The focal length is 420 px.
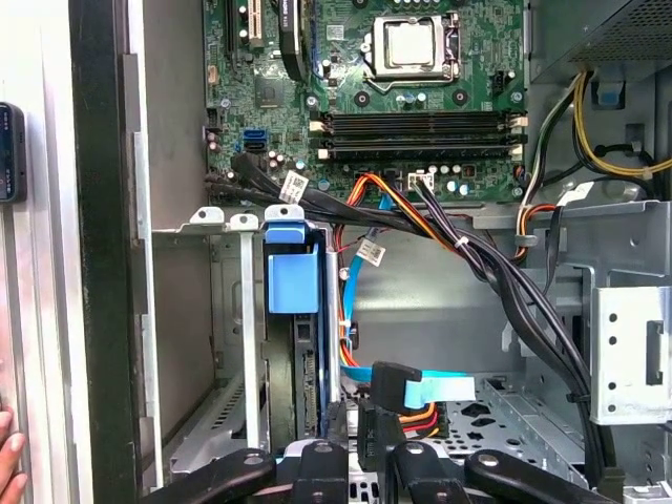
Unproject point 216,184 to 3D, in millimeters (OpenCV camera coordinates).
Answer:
(-80, -49, 278)

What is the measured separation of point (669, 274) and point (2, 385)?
471 millimetres

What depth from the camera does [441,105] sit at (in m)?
0.315

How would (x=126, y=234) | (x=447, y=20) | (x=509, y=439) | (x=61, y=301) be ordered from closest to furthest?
(x=126, y=234) < (x=509, y=439) < (x=447, y=20) < (x=61, y=301)

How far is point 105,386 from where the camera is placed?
16.8cm

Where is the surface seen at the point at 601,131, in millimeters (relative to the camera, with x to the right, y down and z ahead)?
(210, -99, 325)

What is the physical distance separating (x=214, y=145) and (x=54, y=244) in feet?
0.538

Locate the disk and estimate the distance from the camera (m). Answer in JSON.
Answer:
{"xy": [306, 368], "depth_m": 0.191}

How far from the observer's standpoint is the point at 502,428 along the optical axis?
264 mm

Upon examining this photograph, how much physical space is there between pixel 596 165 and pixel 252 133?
0.247 m

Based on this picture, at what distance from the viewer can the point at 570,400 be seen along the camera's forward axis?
214mm

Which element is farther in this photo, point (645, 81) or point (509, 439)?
point (645, 81)

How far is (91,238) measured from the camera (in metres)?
0.166

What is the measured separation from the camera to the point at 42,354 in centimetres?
34.6

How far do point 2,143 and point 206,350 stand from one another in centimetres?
23.0

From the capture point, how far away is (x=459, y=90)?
12.36 inches

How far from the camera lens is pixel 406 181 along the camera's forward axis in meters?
0.300

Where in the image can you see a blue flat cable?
[436, 390]

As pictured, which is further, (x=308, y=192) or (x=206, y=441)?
(x=308, y=192)
